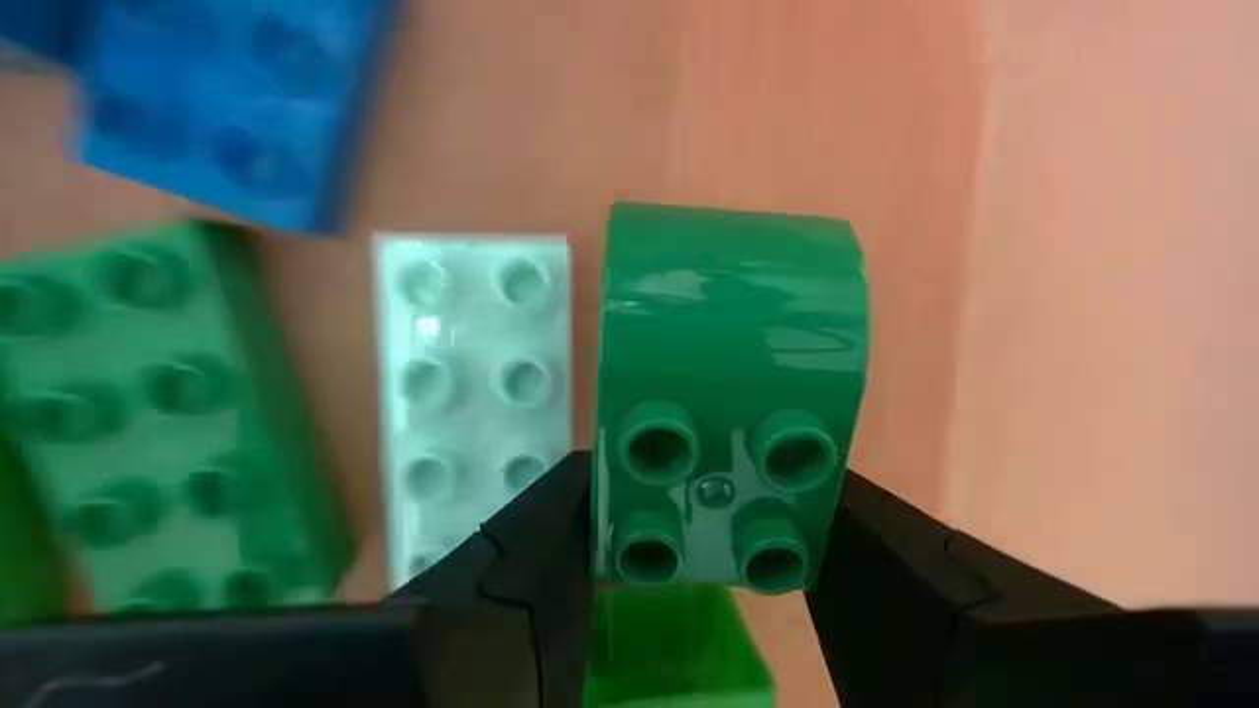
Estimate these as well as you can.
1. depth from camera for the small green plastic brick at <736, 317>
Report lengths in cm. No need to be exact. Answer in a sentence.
In camera coordinates, the small green plastic brick at <736, 317> has a depth of 7 cm.
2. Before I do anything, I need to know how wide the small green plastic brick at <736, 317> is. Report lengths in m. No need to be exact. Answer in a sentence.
In reality, the small green plastic brick at <736, 317> is 0.03 m wide.
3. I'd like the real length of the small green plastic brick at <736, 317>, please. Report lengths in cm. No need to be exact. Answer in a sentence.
From one end to the other, the small green plastic brick at <736, 317> is roughly 5 cm.
